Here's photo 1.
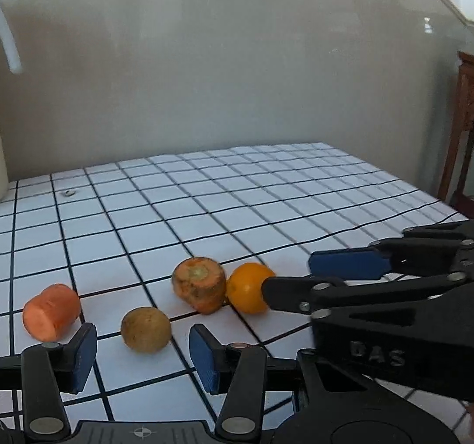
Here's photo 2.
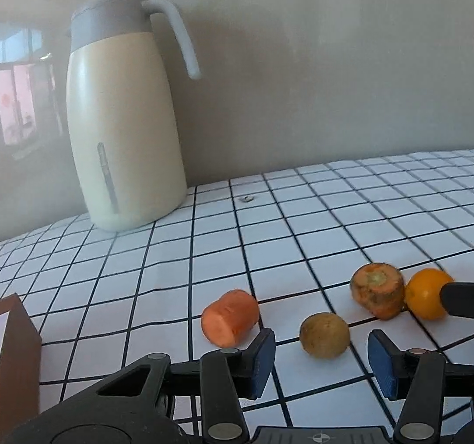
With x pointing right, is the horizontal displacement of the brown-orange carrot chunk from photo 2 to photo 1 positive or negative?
negative
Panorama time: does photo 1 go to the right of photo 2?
yes
